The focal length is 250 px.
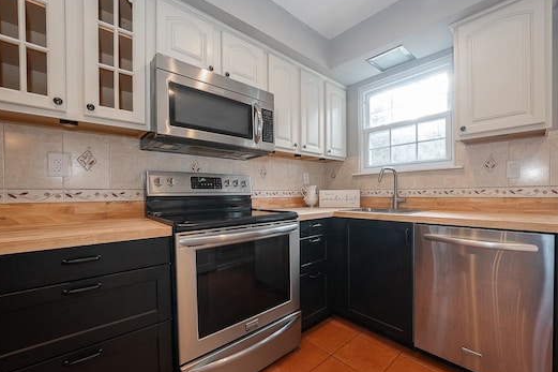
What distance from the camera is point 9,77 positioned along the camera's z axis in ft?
4.27

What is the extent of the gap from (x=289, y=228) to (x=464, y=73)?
158 centimetres

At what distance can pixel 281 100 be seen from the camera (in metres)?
2.15

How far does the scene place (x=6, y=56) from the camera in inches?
50.8

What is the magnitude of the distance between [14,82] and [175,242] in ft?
3.46

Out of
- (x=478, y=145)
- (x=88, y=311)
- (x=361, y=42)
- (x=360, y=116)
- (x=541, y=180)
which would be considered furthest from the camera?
(x=360, y=116)

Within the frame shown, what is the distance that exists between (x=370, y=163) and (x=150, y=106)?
80.0 inches

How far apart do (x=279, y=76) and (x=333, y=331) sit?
2092mm

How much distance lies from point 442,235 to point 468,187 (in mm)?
795

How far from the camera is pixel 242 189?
2104 mm

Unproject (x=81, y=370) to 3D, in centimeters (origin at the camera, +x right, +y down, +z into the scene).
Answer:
(-76, 72, 101)

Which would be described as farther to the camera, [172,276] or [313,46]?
[313,46]

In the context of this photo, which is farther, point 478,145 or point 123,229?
point 478,145

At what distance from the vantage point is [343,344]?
1.65 m

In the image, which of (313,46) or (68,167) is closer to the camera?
(68,167)

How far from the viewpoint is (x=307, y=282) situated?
180cm

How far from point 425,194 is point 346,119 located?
1.21m

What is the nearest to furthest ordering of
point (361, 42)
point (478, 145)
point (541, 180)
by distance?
point (541, 180) < point (478, 145) < point (361, 42)

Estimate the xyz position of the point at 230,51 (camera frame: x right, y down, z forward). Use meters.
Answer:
(-0.32, -0.94, 1.86)

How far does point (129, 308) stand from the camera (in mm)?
1106

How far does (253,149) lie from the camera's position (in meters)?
1.84

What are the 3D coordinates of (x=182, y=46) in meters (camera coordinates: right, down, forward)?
(-0.58, -0.85, 1.65)

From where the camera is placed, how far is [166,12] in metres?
1.61
